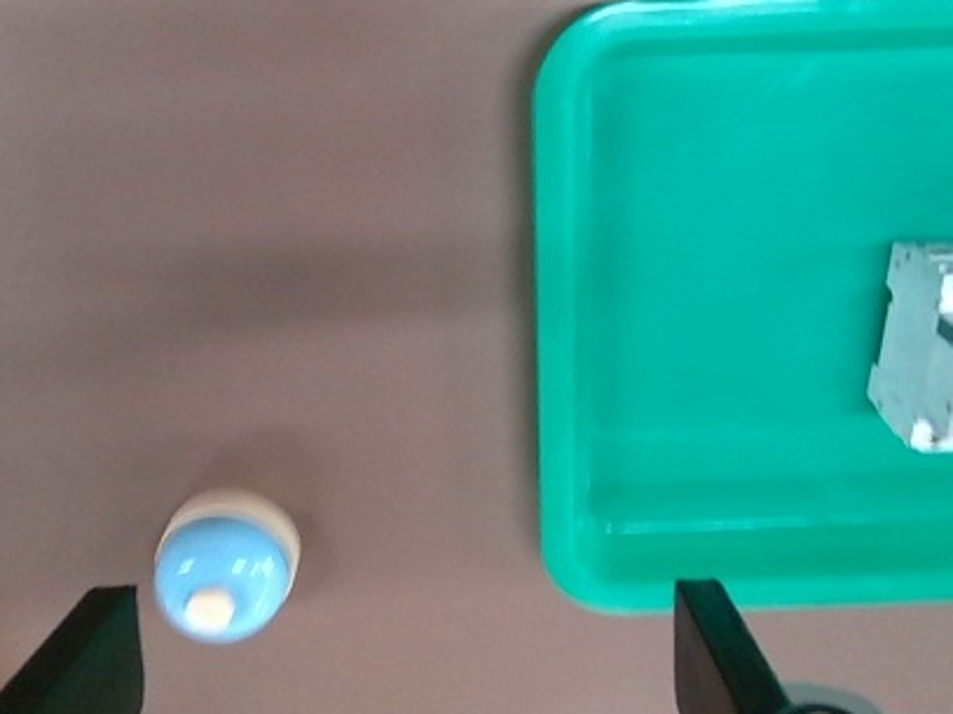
[request] camera view, up or down, to get the fingers pointed at the green tray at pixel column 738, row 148
[reply] up
[request] Distance from the jaw tips to the green tray along the approach axis?
[reply] approximately 0.209 m
[request] How far should the hand move laterally to line up with the green tray?
[reply] right 0.122 m
